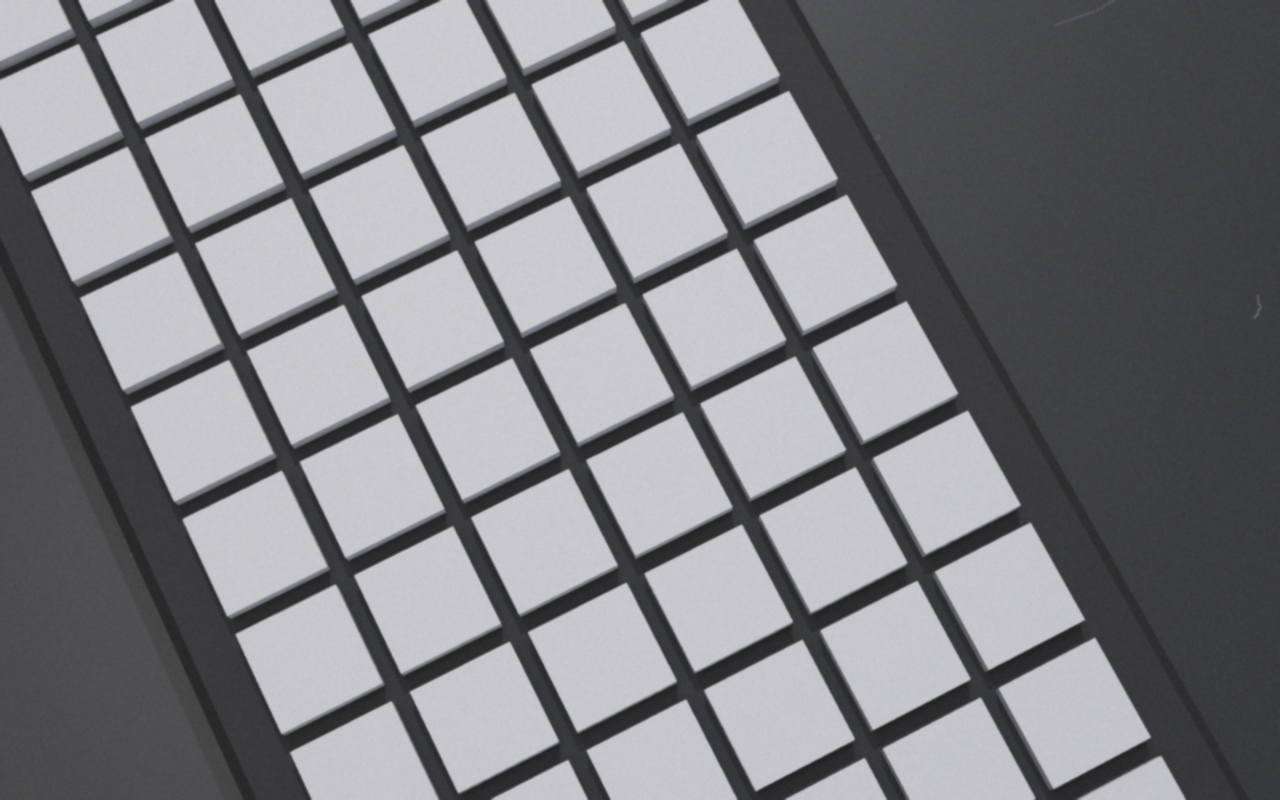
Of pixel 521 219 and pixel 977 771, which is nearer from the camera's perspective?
pixel 977 771

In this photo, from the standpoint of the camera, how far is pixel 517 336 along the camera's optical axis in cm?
30.8

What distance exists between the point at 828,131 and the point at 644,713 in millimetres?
94

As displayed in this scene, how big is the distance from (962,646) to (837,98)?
8.7 centimetres

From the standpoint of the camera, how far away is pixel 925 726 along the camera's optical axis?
29.1 centimetres

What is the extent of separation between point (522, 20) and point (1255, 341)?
127 millimetres

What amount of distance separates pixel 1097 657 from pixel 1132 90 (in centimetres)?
9.7

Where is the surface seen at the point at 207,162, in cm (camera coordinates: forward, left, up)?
(31.1, 6.6, 3.6)

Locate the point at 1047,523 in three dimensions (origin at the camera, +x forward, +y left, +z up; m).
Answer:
(0.301, -0.061, -0.018)

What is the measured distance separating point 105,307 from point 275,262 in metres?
0.026

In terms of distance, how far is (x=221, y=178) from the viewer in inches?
12.23

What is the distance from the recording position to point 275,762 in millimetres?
293

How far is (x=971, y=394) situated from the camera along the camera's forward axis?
1.004 ft

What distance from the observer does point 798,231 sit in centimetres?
30.9

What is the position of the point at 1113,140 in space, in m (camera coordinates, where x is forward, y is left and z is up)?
(0.330, -0.077, 0.042)

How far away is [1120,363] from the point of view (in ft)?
1.055

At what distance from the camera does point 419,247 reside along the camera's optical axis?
1.011 feet

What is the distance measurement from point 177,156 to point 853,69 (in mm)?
110

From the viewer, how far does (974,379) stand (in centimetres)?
30.6
